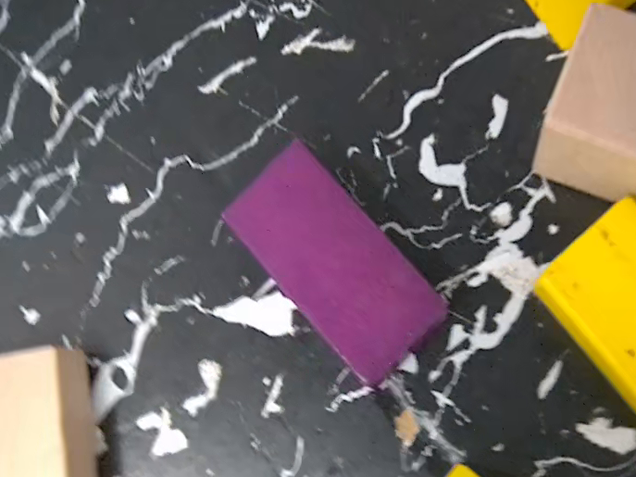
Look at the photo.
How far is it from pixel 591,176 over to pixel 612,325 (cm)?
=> 3.5 centimetres
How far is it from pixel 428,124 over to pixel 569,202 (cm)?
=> 4.4 centimetres
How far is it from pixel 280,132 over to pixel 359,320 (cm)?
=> 6.0 centimetres
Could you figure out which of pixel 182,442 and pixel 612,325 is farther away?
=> Pixel 182,442
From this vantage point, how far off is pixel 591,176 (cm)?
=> 15.2 centimetres
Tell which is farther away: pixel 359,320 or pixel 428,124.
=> Pixel 428,124
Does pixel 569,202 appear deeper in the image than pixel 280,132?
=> No
